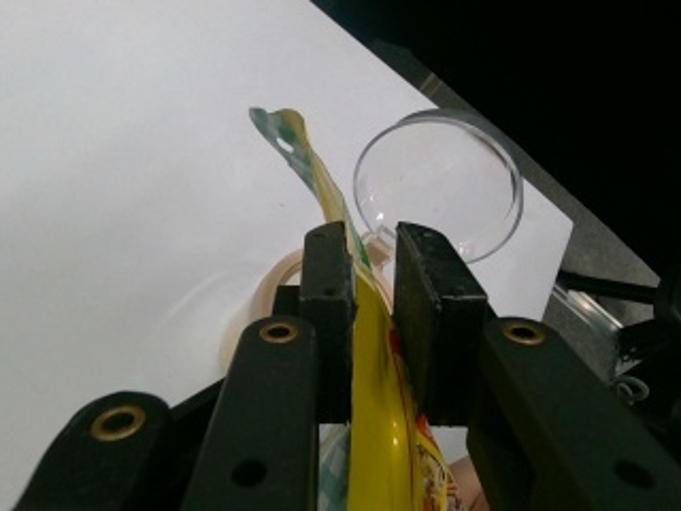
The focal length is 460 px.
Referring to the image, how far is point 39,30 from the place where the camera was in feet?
1.08

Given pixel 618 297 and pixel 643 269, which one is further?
pixel 643 269

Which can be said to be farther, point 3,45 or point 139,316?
point 3,45

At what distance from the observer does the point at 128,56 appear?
35.3 cm

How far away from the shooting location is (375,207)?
23.5 cm

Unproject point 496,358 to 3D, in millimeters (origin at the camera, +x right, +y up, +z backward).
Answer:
(23, -15, -70)

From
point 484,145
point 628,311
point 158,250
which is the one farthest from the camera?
point 628,311

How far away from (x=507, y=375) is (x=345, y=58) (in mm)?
443

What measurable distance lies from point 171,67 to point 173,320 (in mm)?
210

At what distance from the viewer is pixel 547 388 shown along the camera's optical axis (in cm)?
6.2

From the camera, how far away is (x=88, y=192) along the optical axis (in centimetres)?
29.9

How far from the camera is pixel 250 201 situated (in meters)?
0.35

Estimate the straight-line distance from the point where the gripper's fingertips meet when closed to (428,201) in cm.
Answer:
12.8

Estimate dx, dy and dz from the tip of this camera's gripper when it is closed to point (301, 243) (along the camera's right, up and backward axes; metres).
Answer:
(-0.036, 0.011, -0.238)

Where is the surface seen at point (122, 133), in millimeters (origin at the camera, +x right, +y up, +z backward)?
(-157, 88, -326)

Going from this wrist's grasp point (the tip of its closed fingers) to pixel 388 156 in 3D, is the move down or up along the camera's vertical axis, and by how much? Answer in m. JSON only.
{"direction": "up", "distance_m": 0.048}

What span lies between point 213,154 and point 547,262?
0.32 meters

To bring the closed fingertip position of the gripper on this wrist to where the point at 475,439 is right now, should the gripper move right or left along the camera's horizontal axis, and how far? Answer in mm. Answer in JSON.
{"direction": "right", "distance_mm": 17}

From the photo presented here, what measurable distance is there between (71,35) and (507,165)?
0.34m

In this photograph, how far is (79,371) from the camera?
257 mm

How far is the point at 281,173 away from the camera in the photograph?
36.8 centimetres

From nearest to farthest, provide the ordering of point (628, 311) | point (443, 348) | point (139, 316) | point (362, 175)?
point (443, 348), point (362, 175), point (139, 316), point (628, 311)

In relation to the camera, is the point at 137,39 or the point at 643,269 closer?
the point at 137,39

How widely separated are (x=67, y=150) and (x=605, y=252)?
5.258 ft

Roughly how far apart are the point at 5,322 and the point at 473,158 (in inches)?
10.35

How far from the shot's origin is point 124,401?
0.06 meters

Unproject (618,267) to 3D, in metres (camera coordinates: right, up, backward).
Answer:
(0.888, -0.037, -1.499)
